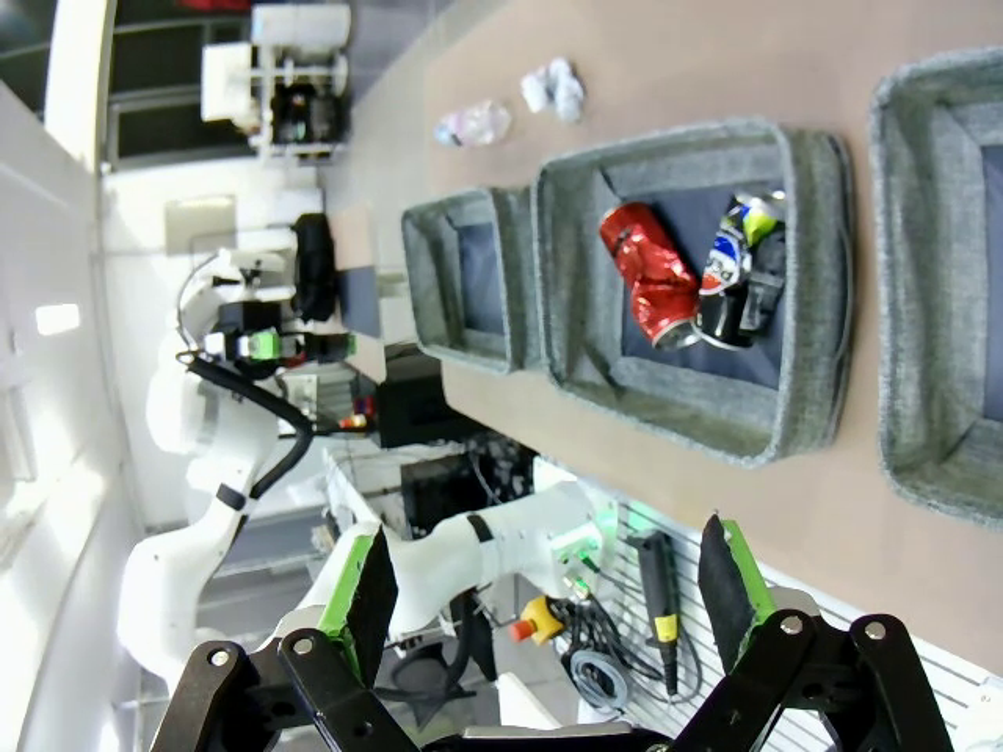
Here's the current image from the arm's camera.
Does the red can stretch wider than 70 mm?
[A] No
[B] Yes
Answer:
[A]
Could you estimate how far the red can is from the camera?
[A] 212 mm
[B] 144 mm
[C] 311 mm
[D] 458 mm
Answer:
[D]
